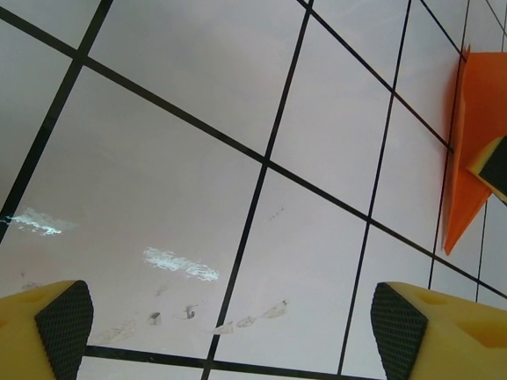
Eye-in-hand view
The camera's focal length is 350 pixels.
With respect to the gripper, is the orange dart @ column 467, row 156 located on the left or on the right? right
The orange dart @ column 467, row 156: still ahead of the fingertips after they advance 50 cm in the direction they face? no
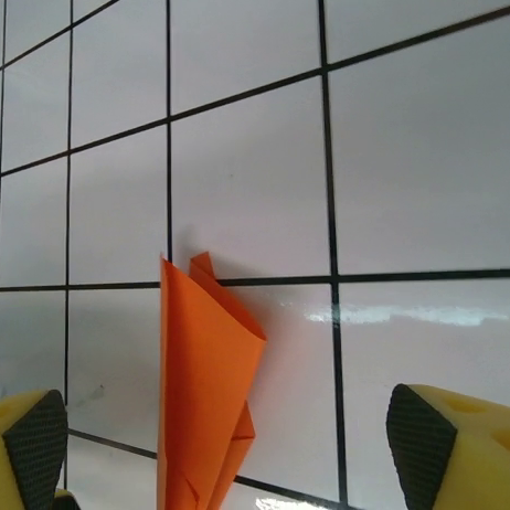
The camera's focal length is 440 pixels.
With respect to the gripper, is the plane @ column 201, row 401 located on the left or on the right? left
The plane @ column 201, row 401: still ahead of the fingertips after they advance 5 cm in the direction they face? yes
